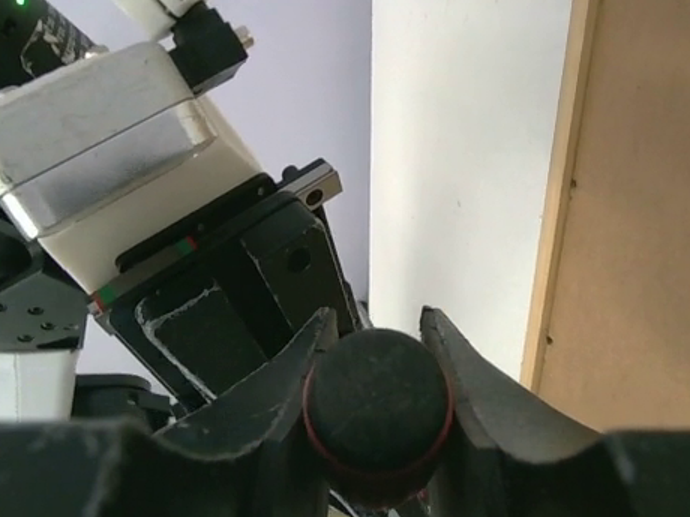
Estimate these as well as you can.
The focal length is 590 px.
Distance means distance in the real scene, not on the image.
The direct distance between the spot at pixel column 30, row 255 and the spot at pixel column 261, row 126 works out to 599 mm.
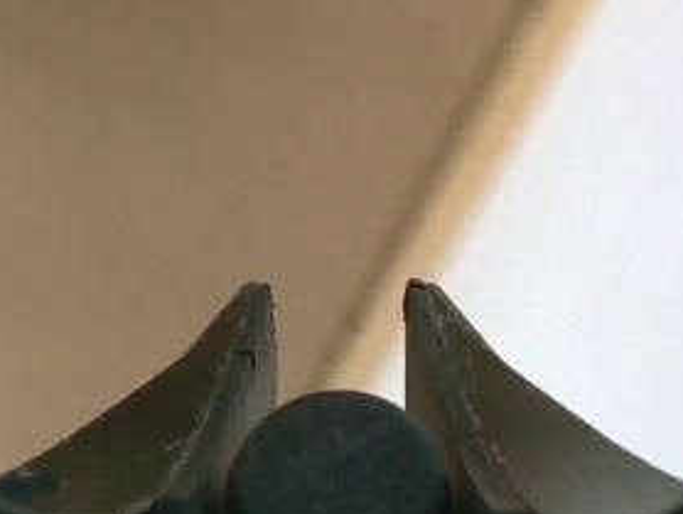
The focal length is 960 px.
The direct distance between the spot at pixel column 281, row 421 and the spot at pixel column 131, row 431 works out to 14 mm.
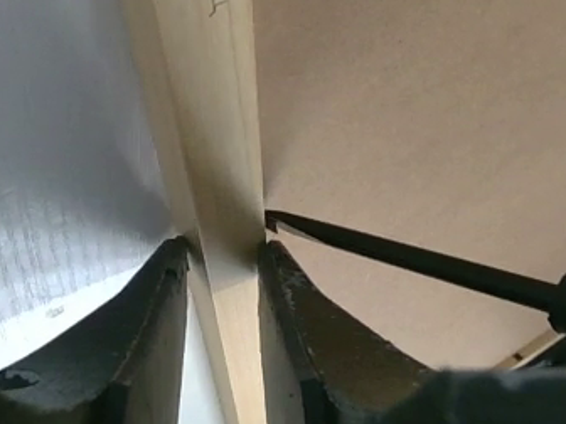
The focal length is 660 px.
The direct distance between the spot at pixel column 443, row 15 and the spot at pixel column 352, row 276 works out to 94 mm.
